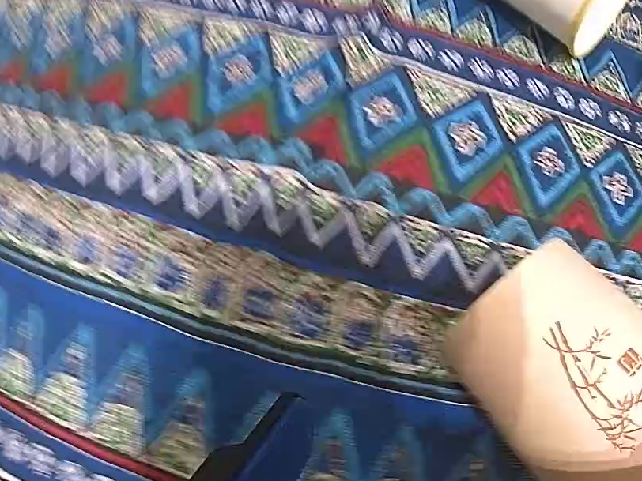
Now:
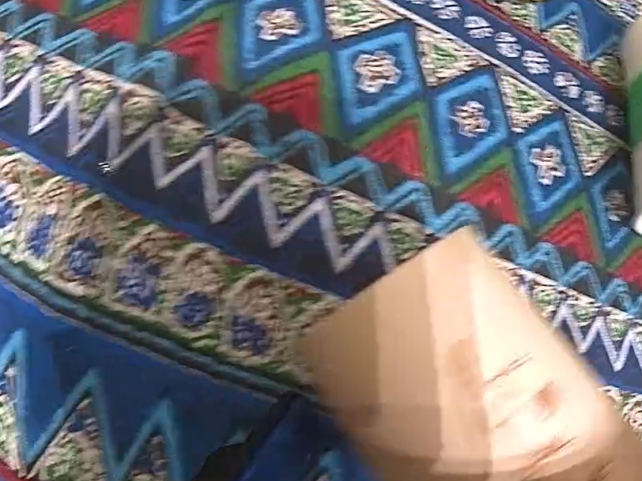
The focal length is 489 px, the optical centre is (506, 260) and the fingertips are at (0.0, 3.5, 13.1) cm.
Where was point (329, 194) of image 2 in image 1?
[450, 234]
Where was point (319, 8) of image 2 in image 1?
[409, 93]
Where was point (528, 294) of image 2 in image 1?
[623, 292]
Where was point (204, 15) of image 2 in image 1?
[320, 109]
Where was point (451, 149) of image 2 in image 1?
[539, 188]
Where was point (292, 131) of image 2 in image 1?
[412, 190]
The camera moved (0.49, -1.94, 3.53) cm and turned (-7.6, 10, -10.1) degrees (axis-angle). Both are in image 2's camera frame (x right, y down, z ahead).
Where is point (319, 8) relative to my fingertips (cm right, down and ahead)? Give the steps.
Same point in image 1: (409, 93)
Lens distortion: too large to triangulate
Estimated depth ≈ 13.8 cm
Right of the camera ≈ -6.2 cm
Down from the camera ≈ -8.4 cm
From the fingertips = (right, down, depth) - fingertips = (-6.2, -8.4, 13.8) - (0.0, 3.5, 13.1) = (-6.2, -11.9, 0.7) cm
Between the fingers? no
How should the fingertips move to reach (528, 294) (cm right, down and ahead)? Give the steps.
Same point in image 1: (623, 292)
Lens distortion: small
Corrected for the turn = (623, 292) rotated by (7.6, -10, 10.1) degrees = (534, 239)
Parallax in y = 239 - 294 = -55 px
Pixels from centre = 239 - 260 = -21 px
Depth = (focal length · move down - pixels from centre · move ahead) / parallax = (489 · (-1.94) - (-21) · 3.53) / (-55) = (-948.66 - (-74.13)) / (-55) = -874.53 / (-55) = 15.9 cm
Right of the camera = (x - centre x) · depth / focal length = (528 - 506) · 15.9 / 489 = 0.7 cm
Down from the camera = (y - centre y) · depth / focal length = (294 - 260) · 15.9 / 489 = 1.1 cm
From the fingertips = (right, down, depth) - fingertips = (0.7, 1.1, 15.9) - (0.0, 3.5, 13.1) = (0.7, -2.4, 2.8) cm
Between the fingers? no
